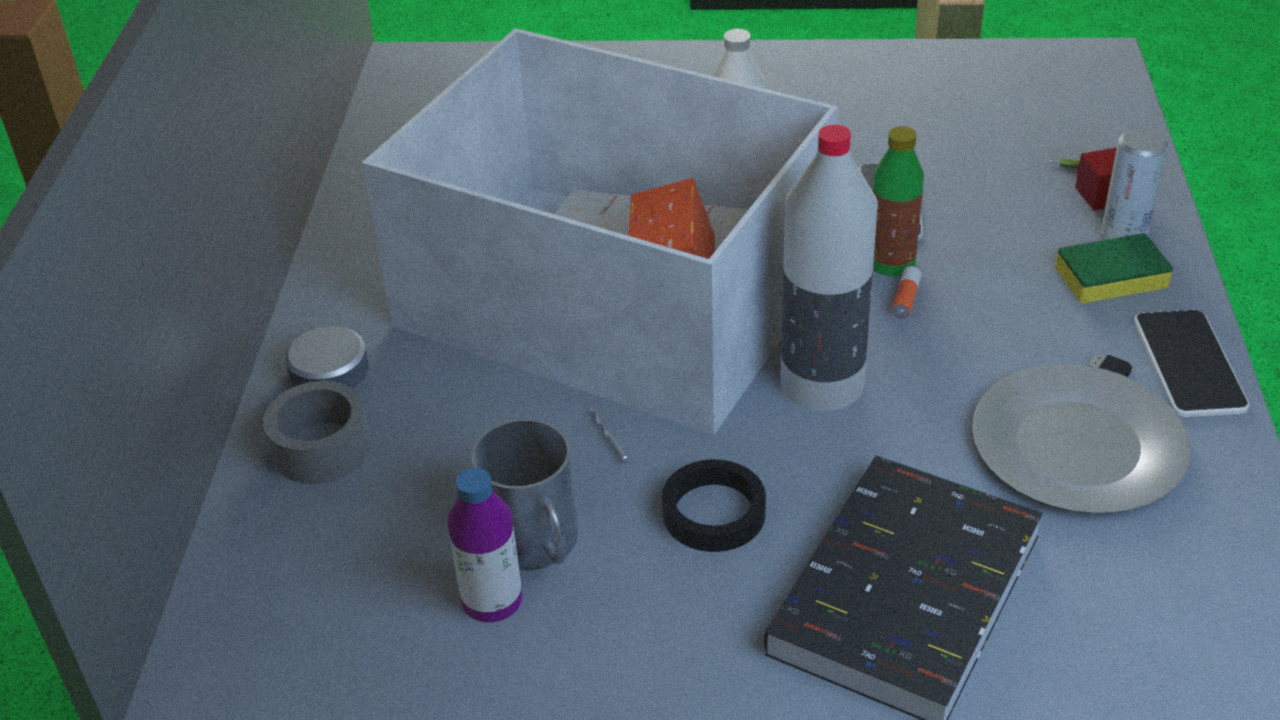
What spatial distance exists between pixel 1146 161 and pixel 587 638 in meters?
0.82

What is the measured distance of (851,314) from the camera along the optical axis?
153.6cm

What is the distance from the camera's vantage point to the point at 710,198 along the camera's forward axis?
1.80 metres

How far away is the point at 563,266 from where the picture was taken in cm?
155.0

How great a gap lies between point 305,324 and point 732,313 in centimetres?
51.5

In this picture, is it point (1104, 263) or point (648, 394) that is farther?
point (1104, 263)

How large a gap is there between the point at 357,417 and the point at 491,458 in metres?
0.17

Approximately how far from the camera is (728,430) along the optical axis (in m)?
1.60

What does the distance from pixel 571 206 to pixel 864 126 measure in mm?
439

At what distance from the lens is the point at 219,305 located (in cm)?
159.4

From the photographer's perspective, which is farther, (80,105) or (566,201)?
(566,201)

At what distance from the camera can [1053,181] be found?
190.5 cm

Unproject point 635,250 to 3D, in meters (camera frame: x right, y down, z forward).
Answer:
(-0.004, -0.104, 1.488)

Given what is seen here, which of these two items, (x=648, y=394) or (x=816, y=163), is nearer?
(x=816, y=163)

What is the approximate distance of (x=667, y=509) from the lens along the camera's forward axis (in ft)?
4.88

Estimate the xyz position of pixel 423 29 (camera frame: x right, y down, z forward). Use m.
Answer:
(-0.507, -0.774, 3.655)

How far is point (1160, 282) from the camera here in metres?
1.73
